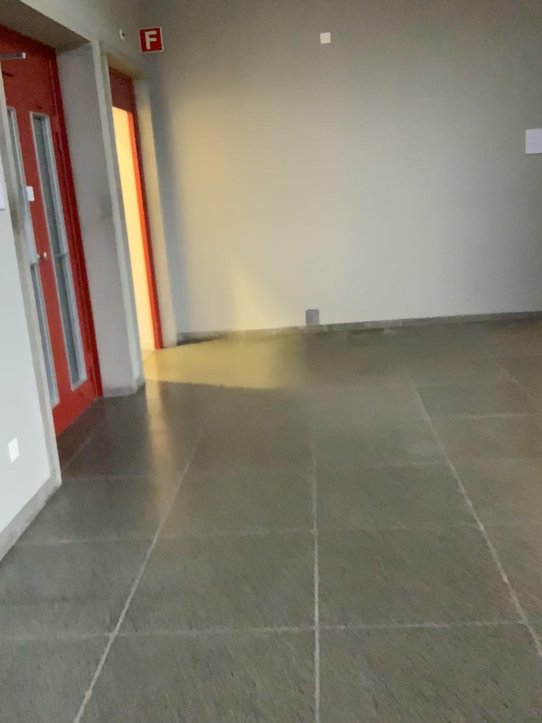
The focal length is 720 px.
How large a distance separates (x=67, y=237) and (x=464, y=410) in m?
2.75

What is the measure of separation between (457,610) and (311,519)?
867 millimetres

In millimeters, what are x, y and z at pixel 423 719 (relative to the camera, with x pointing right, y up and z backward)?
(417, -978, -2002)

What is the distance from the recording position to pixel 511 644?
2280 mm

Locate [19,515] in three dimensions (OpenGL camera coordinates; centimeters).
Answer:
(-112, -69, -326)

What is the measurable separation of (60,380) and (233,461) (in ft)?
4.34

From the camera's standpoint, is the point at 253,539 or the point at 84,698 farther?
the point at 253,539

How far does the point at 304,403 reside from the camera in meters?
4.77

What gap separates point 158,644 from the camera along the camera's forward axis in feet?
7.90

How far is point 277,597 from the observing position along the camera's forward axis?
2627 millimetres

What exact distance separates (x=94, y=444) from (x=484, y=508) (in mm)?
2267

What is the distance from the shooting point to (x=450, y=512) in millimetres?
3149

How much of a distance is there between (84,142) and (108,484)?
2501mm

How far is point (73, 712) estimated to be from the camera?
6.98 ft

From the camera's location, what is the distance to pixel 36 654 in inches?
94.6

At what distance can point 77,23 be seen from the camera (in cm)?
447

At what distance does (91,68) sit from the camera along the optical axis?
4958 mm

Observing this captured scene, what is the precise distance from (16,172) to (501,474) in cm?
288

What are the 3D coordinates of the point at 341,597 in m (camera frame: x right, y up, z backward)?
(0.25, -0.84, -2.60)
